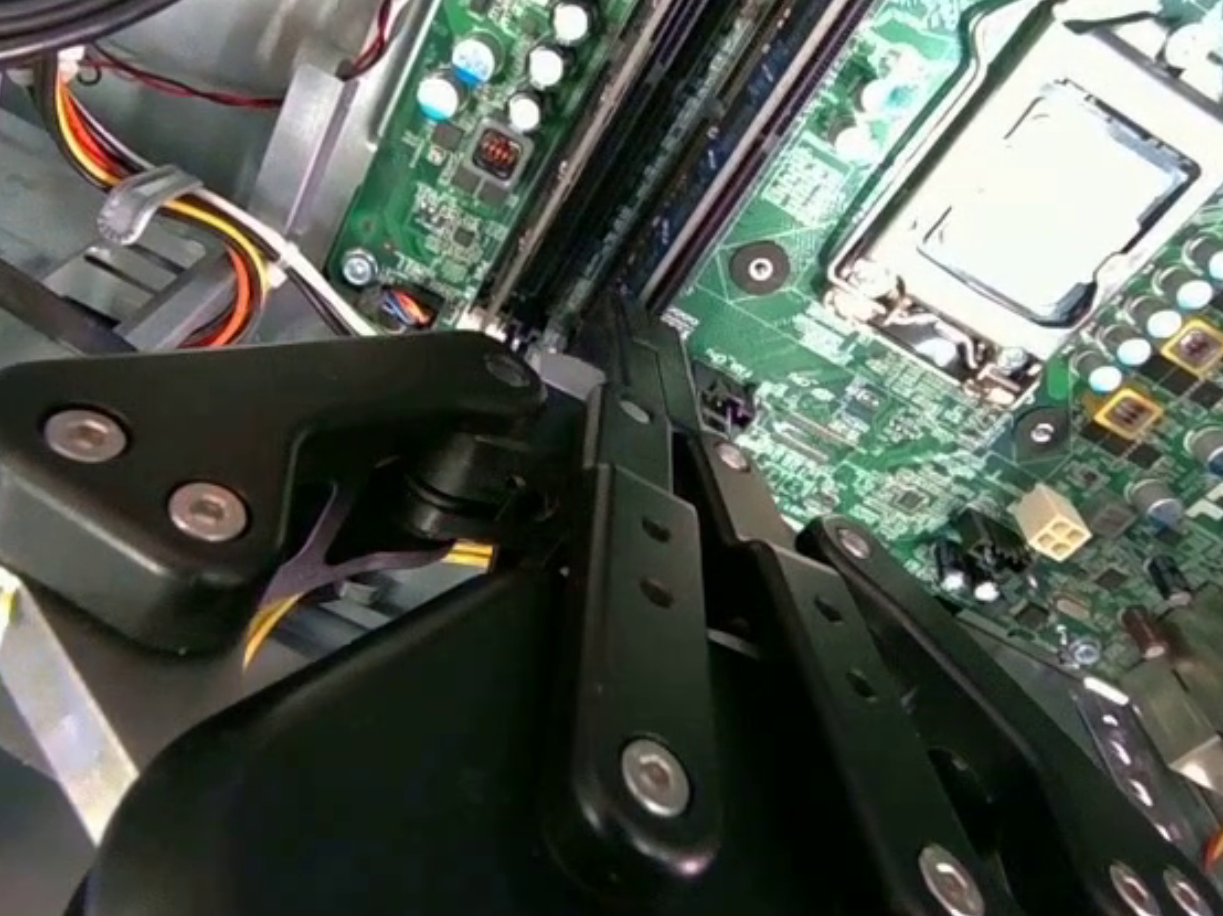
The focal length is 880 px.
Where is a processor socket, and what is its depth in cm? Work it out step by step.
Location: (1065, 155)
Edges: (923, 124), (1149, 257)
Span in pixels = √((1149 − 923)² + (257 − 124)²) = 262 px
Real span ≈ 5.1 cm
Distance from the camera = focal length × real span / span in pixels = 880 × 5.1 / 262 = 17.1 cm
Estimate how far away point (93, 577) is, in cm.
7.1
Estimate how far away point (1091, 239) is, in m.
0.165
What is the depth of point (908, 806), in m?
0.073
